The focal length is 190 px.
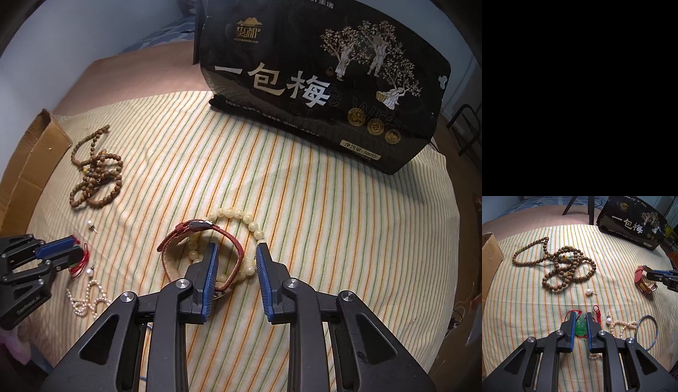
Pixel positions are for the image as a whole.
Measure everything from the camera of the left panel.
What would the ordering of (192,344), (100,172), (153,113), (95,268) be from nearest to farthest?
(192,344), (95,268), (100,172), (153,113)

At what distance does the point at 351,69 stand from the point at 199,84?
21.0 cm

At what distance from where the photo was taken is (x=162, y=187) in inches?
6.40

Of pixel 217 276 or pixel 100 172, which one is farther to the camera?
pixel 100 172

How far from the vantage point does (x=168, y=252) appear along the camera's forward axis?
0.139m

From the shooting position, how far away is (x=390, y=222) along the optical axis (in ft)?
0.441

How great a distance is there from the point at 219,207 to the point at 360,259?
130 millimetres

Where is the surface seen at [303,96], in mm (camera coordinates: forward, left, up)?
(138, -59, 92)

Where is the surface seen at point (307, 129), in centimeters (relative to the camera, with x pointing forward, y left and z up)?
(16.1, -6.8, 6.9)

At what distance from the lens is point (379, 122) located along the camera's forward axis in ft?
0.375

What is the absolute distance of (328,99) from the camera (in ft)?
0.420

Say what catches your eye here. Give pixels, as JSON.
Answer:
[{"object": "red watch strap", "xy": [232, 241]}]

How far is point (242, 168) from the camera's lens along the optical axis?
0.539 ft

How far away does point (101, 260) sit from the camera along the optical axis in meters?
0.138

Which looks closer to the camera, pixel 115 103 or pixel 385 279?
pixel 385 279

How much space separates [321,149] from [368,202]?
0.070 metres

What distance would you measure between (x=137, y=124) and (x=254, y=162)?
163mm

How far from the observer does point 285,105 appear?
0.152 meters
